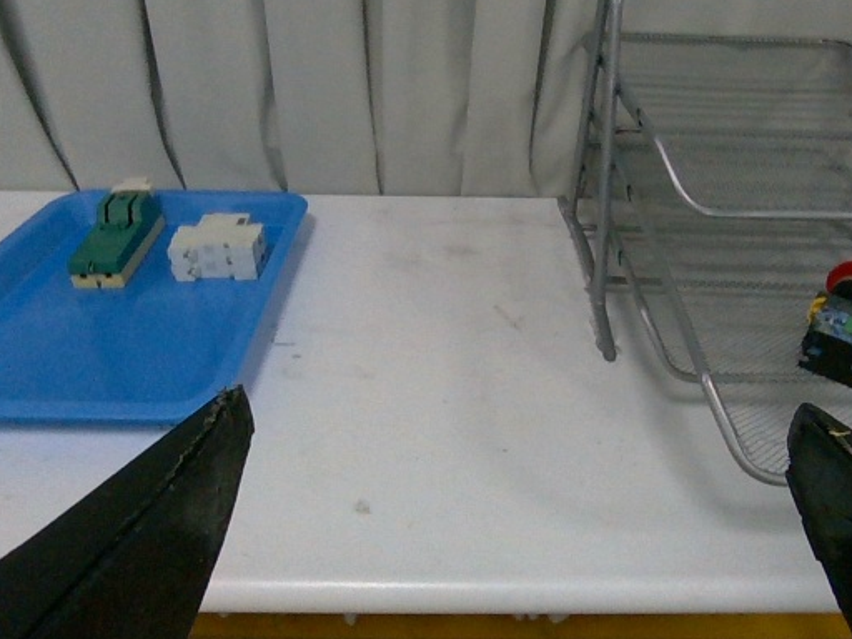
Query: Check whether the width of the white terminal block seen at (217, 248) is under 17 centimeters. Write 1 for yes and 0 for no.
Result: 1
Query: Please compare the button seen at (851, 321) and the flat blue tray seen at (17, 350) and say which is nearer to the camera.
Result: The button.
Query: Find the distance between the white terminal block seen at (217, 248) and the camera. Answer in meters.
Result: About 0.600 meters.
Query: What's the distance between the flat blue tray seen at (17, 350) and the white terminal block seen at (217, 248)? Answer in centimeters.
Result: About 17.4 centimeters.
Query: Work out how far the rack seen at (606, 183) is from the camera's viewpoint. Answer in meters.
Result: About 0.538 meters.
